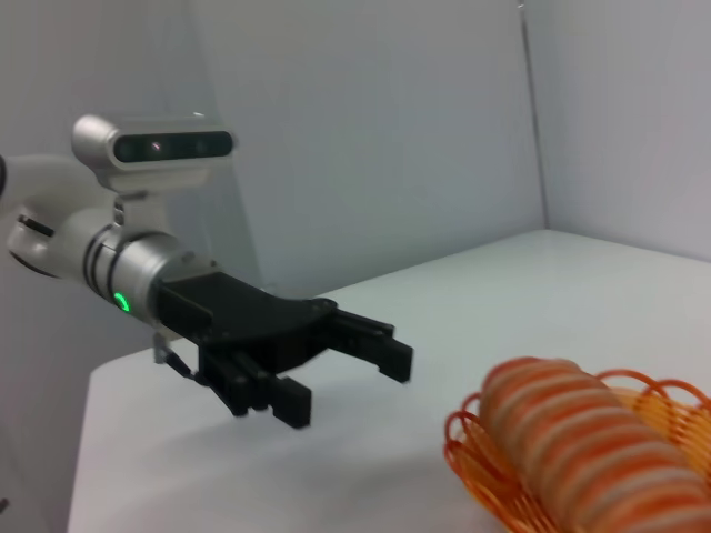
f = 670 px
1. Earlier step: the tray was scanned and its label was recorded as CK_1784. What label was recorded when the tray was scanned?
CK_1784
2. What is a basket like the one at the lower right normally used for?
It is normally used for holding or serving things such as food.
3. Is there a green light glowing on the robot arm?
Yes, a small green light is glowing on the arm.
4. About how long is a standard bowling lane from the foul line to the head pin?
It is 60 feet long, or about 18.3 metres.
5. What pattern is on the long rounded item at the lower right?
Orange and pale stripes
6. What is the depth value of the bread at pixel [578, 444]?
Roughly 32.0 cm
